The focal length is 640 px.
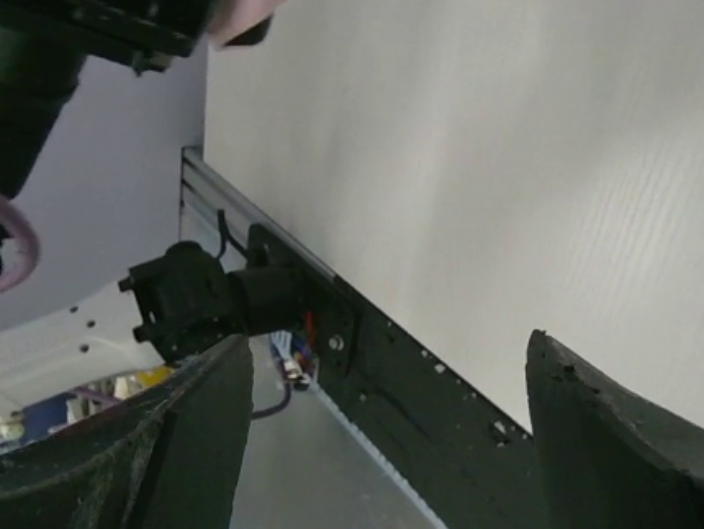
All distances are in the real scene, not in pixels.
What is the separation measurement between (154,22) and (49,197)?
57.5 centimetres

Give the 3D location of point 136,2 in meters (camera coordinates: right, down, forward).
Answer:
(-0.084, -0.103, 0.256)

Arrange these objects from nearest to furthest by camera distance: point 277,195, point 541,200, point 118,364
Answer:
point 541,200
point 118,364
point 277,195

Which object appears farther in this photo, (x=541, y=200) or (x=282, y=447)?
(x=282, y=447)

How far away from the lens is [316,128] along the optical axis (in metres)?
0.56

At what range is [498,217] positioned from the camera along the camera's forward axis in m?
0.40

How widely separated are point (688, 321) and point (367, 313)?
273mm

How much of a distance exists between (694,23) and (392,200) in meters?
0.25

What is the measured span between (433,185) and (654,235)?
0.17 m

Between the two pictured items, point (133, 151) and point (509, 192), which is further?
point (133, 151)

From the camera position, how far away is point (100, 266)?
2.772ft

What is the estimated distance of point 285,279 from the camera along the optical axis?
59.5 cm

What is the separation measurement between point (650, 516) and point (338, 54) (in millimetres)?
488

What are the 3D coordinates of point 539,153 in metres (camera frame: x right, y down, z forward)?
(0.109, -0.065, 0.366)

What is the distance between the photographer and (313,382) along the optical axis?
618 mm

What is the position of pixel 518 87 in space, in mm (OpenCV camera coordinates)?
(98, -105, 372)

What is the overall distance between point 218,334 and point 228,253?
0.18 meters

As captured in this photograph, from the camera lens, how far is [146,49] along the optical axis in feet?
0.90

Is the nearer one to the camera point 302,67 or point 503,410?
point 503,410

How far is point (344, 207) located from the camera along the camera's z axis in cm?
54.2

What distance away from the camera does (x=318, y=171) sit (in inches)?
22.39

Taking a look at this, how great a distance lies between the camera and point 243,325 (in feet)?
1.85

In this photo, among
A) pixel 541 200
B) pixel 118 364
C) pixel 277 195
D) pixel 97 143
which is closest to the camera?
pixel 541 200
